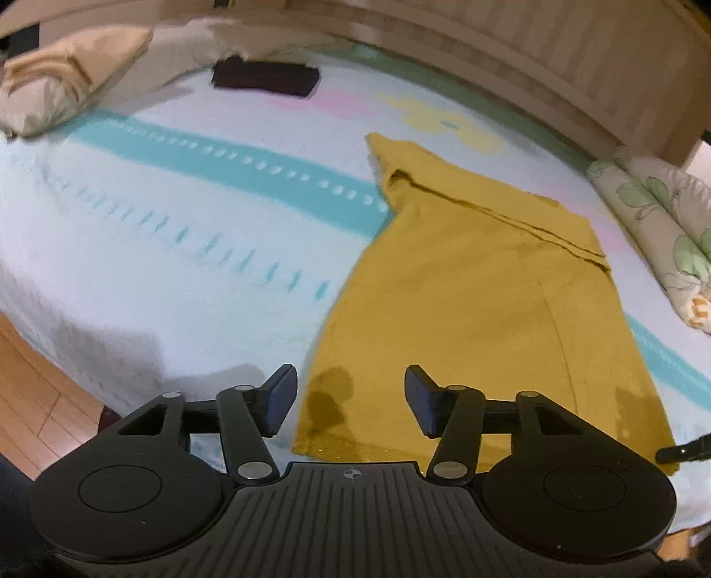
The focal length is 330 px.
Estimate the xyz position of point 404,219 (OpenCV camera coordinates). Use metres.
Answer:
(0.051, -0.080, 0.319)

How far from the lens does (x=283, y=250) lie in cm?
24.7

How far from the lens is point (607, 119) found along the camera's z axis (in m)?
0.856

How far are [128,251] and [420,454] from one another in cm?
24.0

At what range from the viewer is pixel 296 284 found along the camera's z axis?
0.750ft

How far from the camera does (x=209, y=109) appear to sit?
0.403 m

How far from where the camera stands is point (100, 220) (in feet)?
0.695

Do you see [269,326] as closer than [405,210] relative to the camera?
Yes

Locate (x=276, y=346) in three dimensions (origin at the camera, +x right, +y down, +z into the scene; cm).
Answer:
(-4.5, 2.7, 19.4)

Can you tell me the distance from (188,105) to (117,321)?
402 millimetres

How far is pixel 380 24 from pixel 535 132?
2.289 ft

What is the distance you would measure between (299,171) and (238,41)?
0.596 meters

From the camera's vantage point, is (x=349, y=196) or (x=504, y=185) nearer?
(x=349, y=196)

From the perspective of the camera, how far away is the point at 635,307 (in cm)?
38.4

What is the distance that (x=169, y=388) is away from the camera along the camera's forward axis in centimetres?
16.3

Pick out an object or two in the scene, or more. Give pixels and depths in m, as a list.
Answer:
- bed (133, 248): 0.206 m
- dark folded cloth (266, 77): 0.522 m

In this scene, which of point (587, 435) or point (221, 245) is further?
point (221, 245)

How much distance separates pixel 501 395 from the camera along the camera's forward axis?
0.212 meters
